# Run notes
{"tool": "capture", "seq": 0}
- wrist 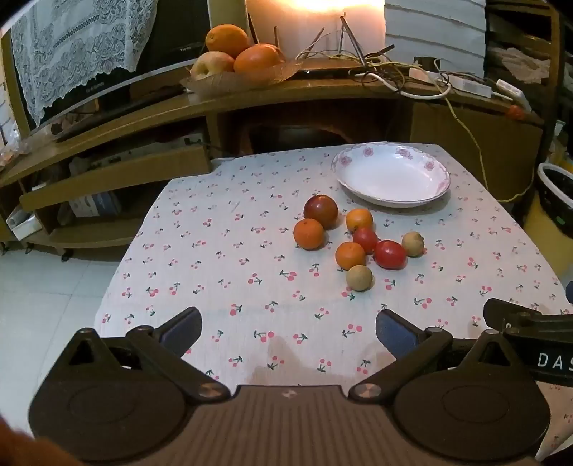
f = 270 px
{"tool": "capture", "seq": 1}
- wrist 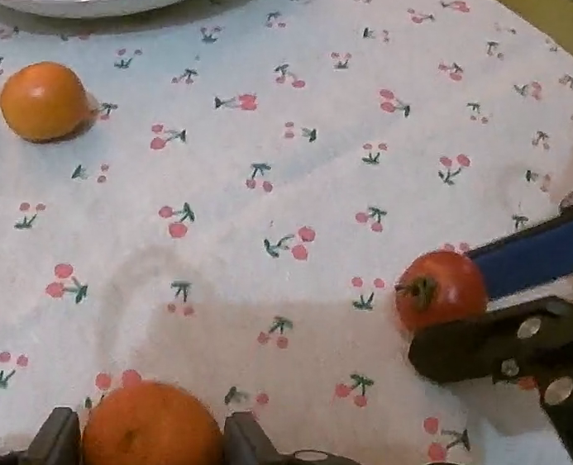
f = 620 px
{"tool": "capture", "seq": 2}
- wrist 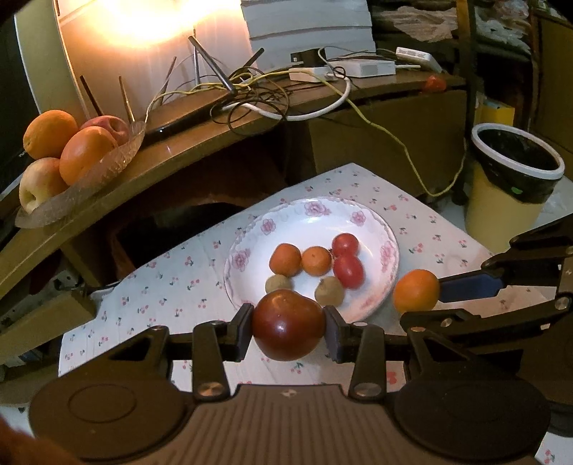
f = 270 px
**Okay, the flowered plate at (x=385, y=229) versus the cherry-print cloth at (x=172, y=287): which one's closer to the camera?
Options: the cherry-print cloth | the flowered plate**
the flowered plate

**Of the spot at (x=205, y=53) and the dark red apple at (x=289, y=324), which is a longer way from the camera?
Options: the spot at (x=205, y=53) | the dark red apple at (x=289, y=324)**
the spot at (x=205, y=53)

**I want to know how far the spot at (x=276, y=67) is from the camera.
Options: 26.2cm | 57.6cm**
57.6cm

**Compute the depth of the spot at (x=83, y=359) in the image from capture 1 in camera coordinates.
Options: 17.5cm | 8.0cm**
17.5cm

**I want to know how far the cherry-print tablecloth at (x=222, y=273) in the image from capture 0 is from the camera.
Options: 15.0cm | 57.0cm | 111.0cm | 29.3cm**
29.3cm

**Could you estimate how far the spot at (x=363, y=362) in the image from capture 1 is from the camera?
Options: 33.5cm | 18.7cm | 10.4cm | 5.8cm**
18.7cm

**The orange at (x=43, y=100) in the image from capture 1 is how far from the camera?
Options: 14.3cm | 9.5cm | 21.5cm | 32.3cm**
21.5cm

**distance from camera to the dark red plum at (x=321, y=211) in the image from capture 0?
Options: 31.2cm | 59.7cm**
31.2cm

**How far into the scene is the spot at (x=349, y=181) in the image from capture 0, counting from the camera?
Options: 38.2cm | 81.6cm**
38.2cm

